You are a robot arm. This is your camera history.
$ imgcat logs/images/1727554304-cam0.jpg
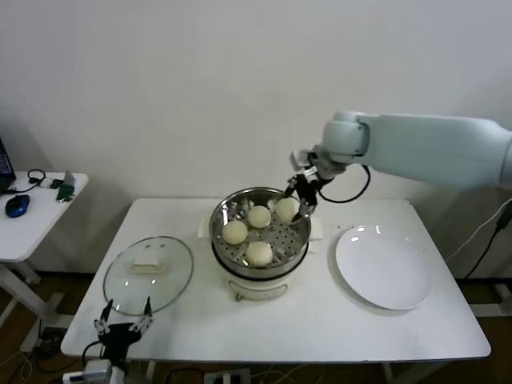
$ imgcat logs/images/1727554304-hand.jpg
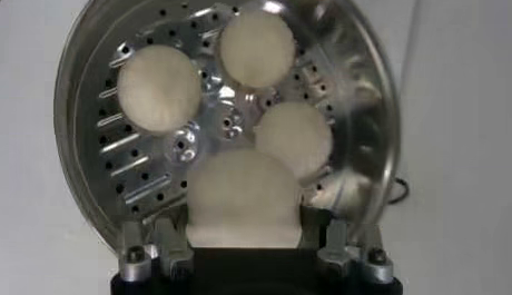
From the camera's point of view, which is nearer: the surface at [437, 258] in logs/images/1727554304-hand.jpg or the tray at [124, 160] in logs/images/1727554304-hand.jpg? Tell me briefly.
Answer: the tray at [124, 160] in logs/images/1727554304-hand.jpg
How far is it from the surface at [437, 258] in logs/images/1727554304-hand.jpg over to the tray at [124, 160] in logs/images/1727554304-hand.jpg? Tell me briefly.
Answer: I get 482 mm.
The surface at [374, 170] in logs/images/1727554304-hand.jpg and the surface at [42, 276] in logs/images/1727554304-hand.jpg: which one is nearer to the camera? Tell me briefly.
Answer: The surface at [374, 170] in logs/images/1727554304-hand.jpg sits closer.
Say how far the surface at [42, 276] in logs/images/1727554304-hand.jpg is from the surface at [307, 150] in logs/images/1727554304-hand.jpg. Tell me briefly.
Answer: Somewhere around 339 mm.
